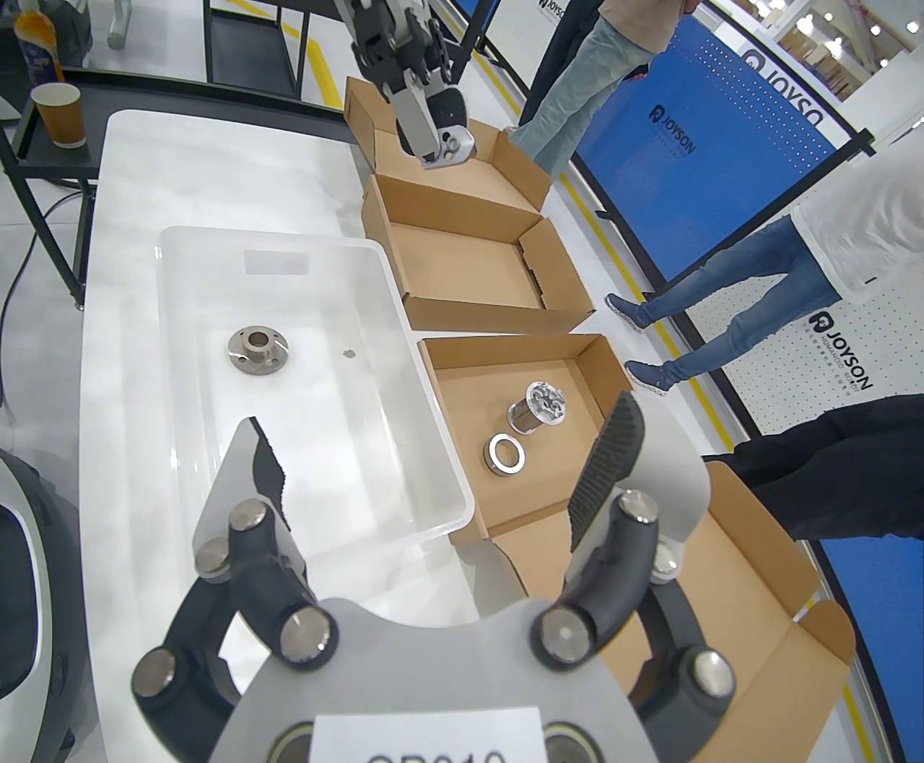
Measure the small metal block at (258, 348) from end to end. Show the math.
Real size ~ 4.8 cm
Edges: (258, 326), (258, 374)
Apparent size = 374 - 326 = 48 px
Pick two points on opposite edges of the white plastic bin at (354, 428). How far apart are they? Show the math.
Real size ~ 29.7 cm
Edges: (300, 235), (329, 553)
Apparent size = sqrt((329 - 300)**2 + (553 - 235)**2) = 319 px
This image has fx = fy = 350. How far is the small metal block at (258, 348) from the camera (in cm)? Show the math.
Distance from the camera = focal length * real size / apparent size = 350 * 4.8 / 48 = 35.0 cm
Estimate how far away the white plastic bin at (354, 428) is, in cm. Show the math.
Distance from the camera = focal length * real size / apparent size = 350 * 29.7 / 319 = 32.6 cm
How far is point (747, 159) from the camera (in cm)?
148.9
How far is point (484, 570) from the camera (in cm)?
34.5
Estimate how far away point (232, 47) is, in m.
1.370
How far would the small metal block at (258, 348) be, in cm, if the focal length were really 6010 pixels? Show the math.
Distance from the camera = focal length * real size / apparent size = 6010 * 4.8 / 48 = 601.0 cm
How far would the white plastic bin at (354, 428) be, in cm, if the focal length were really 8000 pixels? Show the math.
Distance from the camera = focal length * real size / apparent size = 8000 * 29.7 / 319 = 744.8 cm
